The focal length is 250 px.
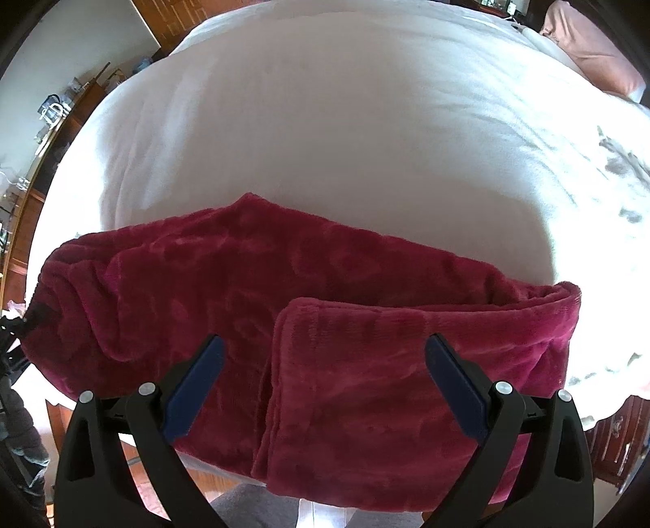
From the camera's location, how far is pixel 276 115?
248 millimetres

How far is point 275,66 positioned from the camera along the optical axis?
0.258 meters

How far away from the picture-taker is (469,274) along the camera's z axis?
182 millimetres

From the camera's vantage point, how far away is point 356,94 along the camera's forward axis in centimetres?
23.7

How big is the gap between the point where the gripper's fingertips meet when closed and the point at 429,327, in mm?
69

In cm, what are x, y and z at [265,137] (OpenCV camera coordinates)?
(-6.7, -15.0, 24.7)

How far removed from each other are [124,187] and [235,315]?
0.984ft

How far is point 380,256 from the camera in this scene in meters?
0.194

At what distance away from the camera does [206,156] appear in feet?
0.842

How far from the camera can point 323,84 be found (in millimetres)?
244

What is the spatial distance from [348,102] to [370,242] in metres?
0.173

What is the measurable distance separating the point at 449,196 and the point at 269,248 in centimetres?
17.2

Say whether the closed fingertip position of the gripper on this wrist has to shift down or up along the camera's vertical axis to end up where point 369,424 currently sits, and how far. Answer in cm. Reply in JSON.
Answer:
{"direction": "down", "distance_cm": 7.7}

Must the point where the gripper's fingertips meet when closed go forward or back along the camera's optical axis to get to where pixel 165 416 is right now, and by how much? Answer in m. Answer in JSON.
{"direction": "back", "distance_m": 0.073}

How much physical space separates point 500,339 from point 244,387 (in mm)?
209

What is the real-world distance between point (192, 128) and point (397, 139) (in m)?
0.265

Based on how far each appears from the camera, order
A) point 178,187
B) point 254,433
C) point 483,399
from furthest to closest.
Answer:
point 178,187, point 254,433, point 483,399

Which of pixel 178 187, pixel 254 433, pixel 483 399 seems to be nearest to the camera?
pixel 483 399

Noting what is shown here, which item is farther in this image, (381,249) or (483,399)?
(381,249)

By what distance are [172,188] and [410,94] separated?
31.0cm

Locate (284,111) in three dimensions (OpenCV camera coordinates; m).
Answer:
(-0.048, -0.187, 0.248)

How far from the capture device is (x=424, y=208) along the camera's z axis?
0.701 ft

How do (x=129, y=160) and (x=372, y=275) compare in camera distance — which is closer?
(x=372, y=275)

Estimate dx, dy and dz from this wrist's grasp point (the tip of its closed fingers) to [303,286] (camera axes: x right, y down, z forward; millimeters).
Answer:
(-19, -25, 69)

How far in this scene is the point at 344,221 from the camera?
0.222 m

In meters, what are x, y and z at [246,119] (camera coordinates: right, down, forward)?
(-0.096, -0.184, 0.254)

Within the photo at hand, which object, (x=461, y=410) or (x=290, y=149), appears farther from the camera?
(x=290, y=149)
